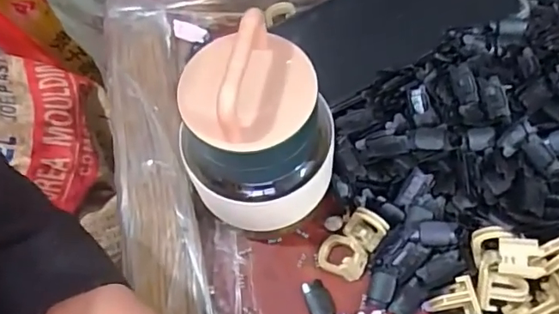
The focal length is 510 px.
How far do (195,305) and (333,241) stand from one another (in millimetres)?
85

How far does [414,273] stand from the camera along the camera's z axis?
28.1 cm

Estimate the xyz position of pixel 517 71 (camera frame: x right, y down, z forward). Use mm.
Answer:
(139, -50, 299)

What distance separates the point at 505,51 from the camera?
0.985 ft

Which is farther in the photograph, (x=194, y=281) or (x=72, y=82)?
(x=72, y=82)

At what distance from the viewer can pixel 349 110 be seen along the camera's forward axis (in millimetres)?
314

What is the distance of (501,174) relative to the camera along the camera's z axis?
277 mm

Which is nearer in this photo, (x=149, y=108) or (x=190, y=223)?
(x=190, y=223)

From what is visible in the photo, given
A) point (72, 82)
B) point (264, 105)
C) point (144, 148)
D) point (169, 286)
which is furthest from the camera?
point (72, 82)

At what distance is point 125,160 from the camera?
0.313 m

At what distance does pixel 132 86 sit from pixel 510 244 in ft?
0.799

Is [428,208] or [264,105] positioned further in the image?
[428,208]

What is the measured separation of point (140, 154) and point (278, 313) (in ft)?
0.410

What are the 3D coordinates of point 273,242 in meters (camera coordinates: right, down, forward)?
(-0.003, 0.050, 0.299)

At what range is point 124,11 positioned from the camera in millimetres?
359

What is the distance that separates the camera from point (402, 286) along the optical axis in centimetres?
28.1

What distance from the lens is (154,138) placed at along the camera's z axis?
1.043 ft

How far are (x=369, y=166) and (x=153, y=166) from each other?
12.8 centimetres

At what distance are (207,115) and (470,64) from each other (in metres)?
0.164

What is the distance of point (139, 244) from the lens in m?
0.286

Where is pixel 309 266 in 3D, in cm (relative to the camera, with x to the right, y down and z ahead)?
(1.7, 6.2, 29.3)

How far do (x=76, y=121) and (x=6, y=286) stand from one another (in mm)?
571

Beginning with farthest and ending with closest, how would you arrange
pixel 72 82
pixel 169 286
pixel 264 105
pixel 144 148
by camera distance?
1. pixel 72 82
2. pixel 144 148
3. pixel 169 286
4. pixel 264 105
